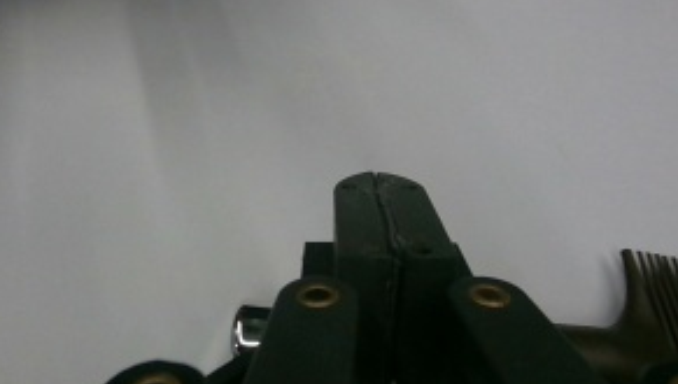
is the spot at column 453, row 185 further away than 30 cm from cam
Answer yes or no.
No.
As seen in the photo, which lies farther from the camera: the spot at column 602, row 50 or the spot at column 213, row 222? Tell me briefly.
the spot at column 602, row 50
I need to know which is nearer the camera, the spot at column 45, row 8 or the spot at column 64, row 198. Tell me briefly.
The spot at column 64, row 198 is the nearer one.
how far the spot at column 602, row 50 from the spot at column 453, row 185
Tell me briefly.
They're about 10 cm apart.
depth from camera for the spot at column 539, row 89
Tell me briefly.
It's 20 cm away.
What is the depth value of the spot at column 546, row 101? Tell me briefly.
It's 20 cm away.
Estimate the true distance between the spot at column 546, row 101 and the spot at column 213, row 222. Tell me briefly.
That's roughly 13 cm.
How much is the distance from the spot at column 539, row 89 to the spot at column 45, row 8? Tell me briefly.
Around 22 cm.
